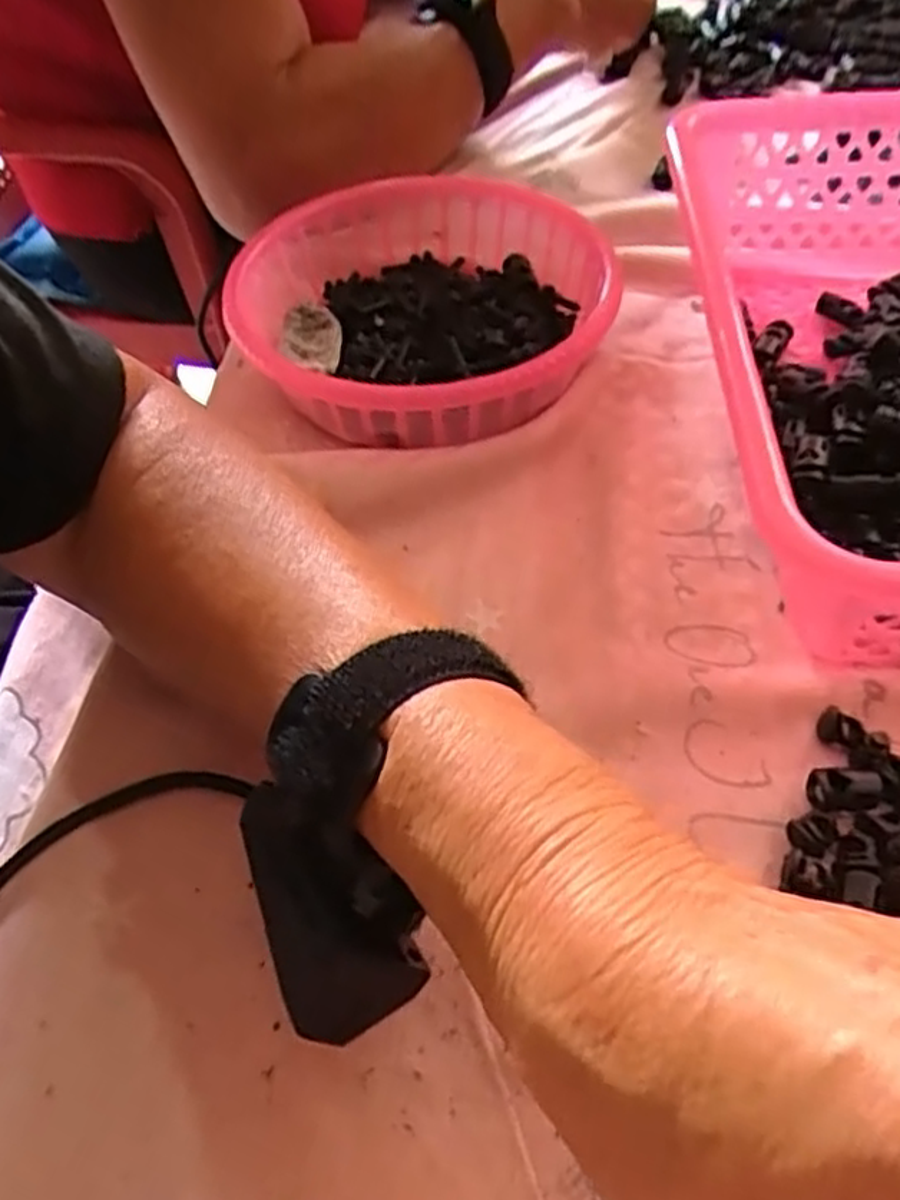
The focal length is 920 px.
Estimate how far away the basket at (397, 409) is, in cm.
42.4
